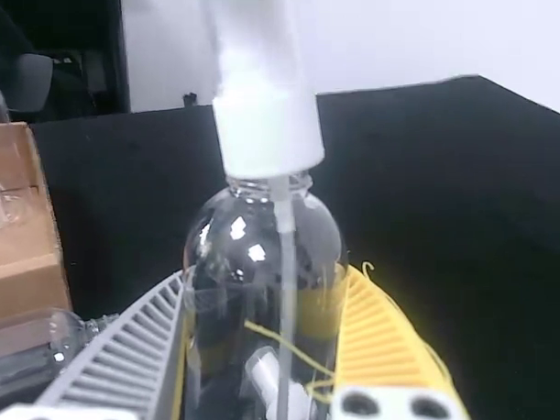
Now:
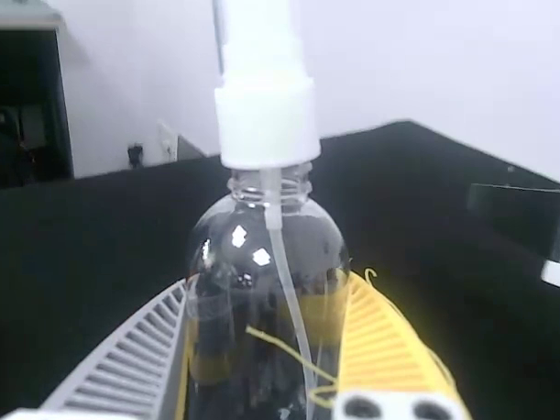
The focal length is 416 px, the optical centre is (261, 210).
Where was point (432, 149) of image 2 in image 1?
[500, 106]
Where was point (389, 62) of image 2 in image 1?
[463, 13]
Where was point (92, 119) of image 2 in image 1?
[150, 66]
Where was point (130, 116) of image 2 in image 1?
[187, 65]
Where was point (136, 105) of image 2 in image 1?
[193, 54]
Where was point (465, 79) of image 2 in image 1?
[543, 34]
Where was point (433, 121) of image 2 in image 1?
[503, 78]
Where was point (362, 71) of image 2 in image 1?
[433, 22]
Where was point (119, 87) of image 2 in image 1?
[178, 34]
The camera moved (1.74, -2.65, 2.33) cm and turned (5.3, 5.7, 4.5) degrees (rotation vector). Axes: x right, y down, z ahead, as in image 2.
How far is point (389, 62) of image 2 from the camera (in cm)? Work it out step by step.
In image 1: (463, 13)
Lens distortion: small
Without the rotation = (463, 13) rotated by (-5.3, -5.7, -4.5) degrees = (394, 53)
Shift in y = 53 - 62 = -9 px, too small to triangulate
Depth ~ 75.5 cm
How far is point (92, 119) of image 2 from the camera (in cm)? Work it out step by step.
In image 1: (150, 66)
Lens distortion: small
Without the rotation = (150, 66) rotated by (-5.3, -5.7, -4.5) degrees = (98, 115)
Shift in x = 98 - 92 = 6 px, too small to triangulate
Depth ~ 182.9 cm
